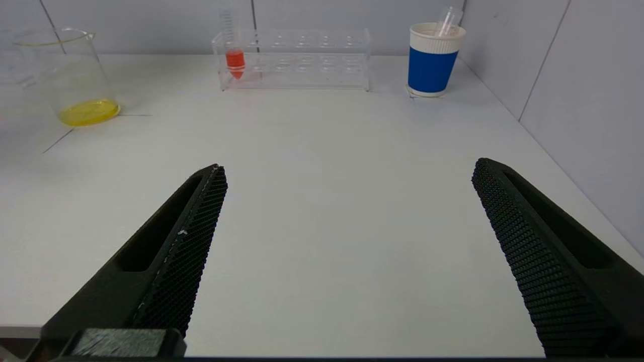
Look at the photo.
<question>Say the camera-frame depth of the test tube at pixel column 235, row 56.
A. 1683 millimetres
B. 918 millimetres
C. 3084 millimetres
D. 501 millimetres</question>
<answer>D</answer>
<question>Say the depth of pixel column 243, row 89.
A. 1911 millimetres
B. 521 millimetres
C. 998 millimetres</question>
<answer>B</answer>
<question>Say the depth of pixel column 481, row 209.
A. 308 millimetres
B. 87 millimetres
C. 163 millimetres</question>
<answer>A</answer>
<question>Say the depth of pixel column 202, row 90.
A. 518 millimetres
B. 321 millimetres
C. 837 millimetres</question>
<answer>A</answer>
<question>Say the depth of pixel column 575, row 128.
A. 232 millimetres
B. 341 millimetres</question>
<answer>B</answer>
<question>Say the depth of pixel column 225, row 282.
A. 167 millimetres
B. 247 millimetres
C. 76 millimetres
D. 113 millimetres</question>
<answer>B</answer>
